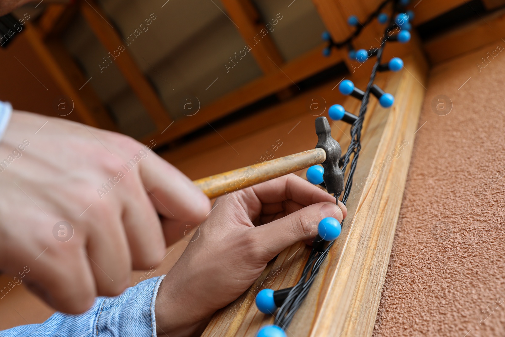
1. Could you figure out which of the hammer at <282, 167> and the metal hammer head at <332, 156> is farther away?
The metal hammer head is further.
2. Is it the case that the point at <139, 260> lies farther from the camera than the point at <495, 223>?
no
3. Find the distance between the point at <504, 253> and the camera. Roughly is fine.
Around 34 centimeters.
